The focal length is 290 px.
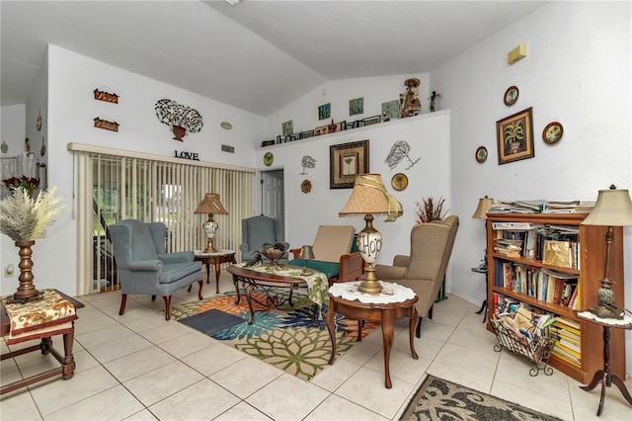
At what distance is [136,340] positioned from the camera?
2625mm

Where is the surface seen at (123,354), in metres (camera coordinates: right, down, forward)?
(-1.58, 1.18, 2.37)

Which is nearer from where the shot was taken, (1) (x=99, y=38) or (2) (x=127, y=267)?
(2) (x=127, y=267)

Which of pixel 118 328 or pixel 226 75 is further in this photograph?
pixel 226 75

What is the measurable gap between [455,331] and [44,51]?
240 inches

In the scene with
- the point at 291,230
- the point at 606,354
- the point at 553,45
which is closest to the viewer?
the point at 606,354

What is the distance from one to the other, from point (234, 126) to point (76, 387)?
16.6 ft

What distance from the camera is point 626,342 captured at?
2088mm

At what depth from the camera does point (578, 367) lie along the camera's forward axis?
2.01 meters

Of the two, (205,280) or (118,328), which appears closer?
(118,328)

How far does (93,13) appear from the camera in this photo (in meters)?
3.35

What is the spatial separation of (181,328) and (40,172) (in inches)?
131

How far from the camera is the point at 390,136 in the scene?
463 cm

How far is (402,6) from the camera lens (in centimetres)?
308

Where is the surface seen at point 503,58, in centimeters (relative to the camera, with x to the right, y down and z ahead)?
(209, -170, 322)

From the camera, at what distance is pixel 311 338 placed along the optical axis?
2654mm

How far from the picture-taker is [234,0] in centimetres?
323

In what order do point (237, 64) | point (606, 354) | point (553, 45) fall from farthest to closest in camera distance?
point (237, 64)
point (553, 45)
point (606, 354)

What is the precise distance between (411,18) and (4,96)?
271 inches

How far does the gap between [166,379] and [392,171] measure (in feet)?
12.8

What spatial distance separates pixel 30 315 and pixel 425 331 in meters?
3.12

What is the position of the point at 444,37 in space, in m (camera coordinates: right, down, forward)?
(1.59, -2.14, 3.56)

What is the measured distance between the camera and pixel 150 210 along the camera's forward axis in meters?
4.68
